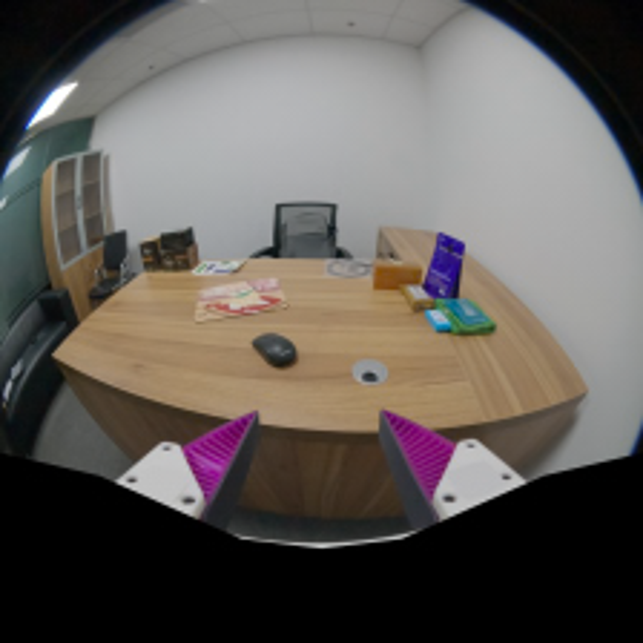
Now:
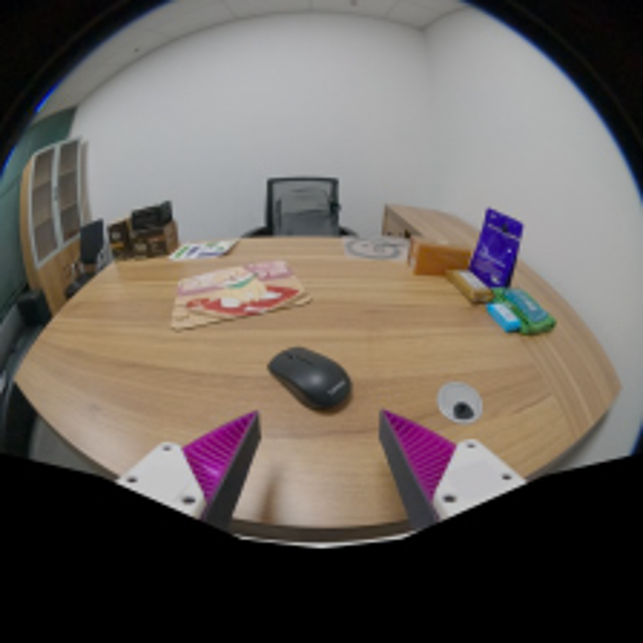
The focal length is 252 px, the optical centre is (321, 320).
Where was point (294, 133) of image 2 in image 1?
[300, 160]
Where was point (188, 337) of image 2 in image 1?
[205, 326]
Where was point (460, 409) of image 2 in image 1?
[368, 375]
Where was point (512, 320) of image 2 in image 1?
[443, 322]
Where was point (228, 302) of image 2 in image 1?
[233, 306]
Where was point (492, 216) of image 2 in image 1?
[441, 239]
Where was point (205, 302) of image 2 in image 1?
[217, 305]
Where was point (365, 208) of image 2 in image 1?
[365, 229]
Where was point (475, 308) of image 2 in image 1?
[415, 313]
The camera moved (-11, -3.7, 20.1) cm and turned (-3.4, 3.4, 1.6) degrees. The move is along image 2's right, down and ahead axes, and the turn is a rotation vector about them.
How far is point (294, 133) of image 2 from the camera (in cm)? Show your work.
Same point in image 1: (300, 160)
Lens distortion: too large to triangulate
Depth by eye: about 142.5 cm
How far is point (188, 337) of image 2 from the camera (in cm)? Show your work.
Same point in image 1: (205, 326)
Lens distortion: too large to triangulate
Depth by eye: about 36.2 cm
